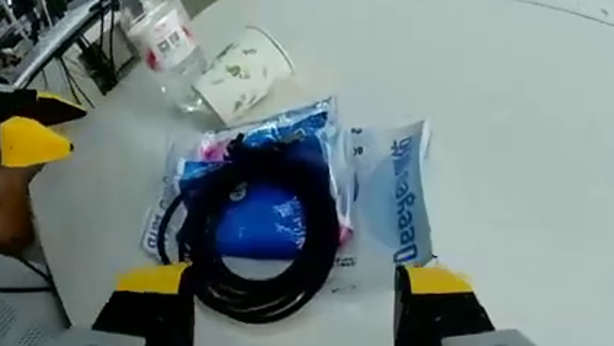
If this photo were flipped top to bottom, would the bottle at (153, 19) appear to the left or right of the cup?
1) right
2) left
2

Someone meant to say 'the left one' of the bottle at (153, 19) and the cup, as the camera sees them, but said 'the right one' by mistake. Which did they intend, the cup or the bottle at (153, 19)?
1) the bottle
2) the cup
1

